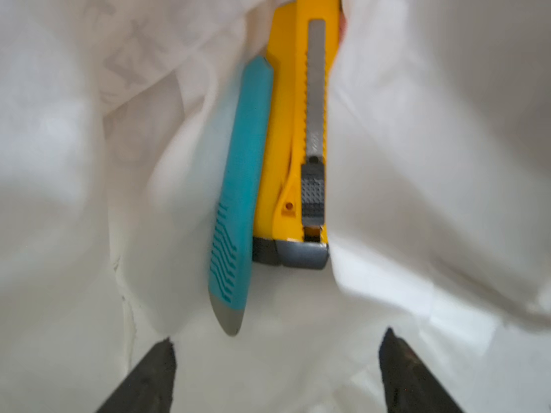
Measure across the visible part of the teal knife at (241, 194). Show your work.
Actual size ≈ 2.2 cm
Opposite edges: (220, 192), (257, 197)
Apparent size = sqrt((257 - 220)^2 + (197 - 192)^2) = 37 px
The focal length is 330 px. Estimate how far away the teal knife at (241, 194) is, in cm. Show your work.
Distance = focal length * actual size / apparent size = 330 * 2.2 / 37 = 19.6 cm
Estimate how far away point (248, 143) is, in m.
0.186
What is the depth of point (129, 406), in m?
0.072
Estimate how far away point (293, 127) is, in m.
0.189
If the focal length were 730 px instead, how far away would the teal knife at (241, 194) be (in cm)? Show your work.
Distance = focal length * actual size / apparent size = 730 * 2.2 / 37 = 43.4 cm
